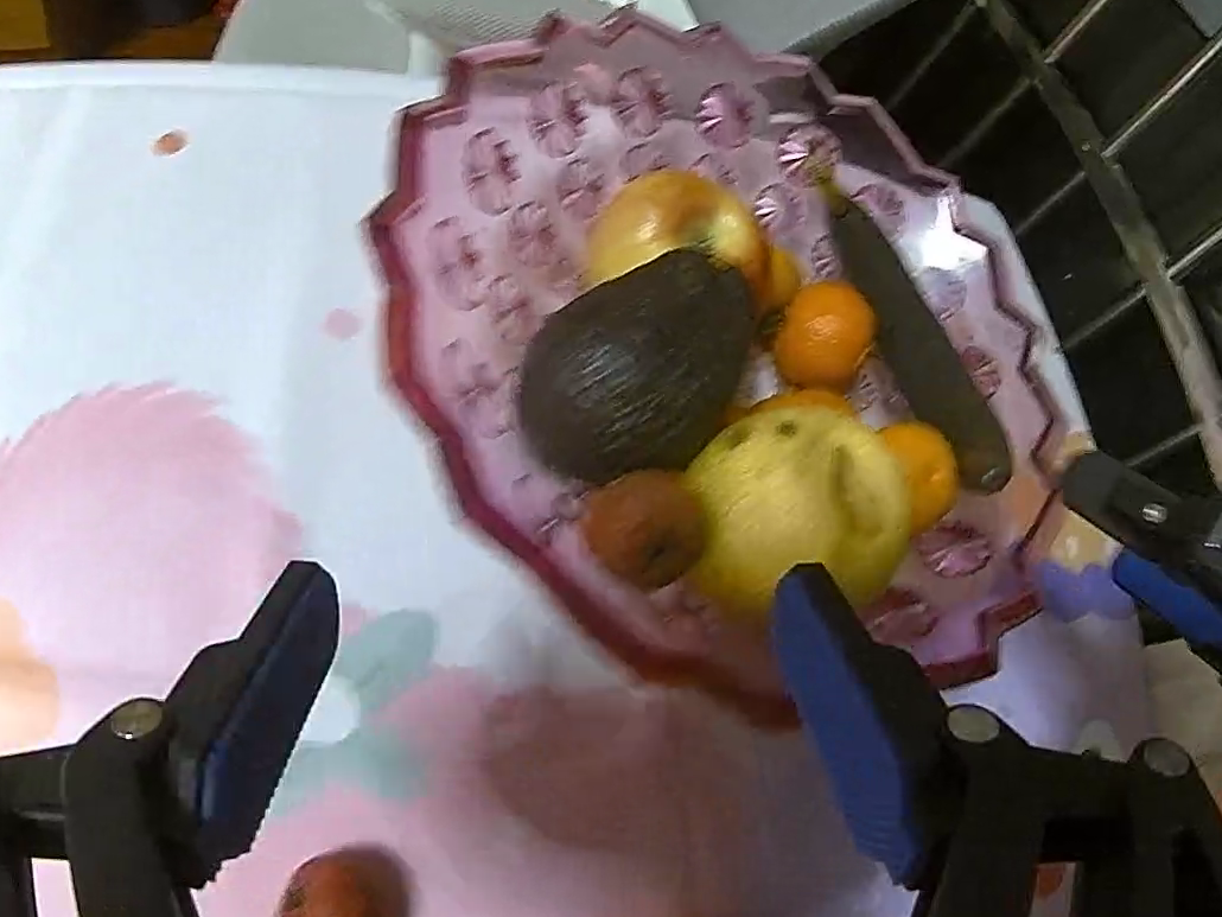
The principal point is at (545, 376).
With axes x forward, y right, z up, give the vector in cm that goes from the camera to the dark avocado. 18.8, 2.0, 0.1
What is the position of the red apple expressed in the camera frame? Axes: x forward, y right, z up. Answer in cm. 24.0, 4.0, 5.9
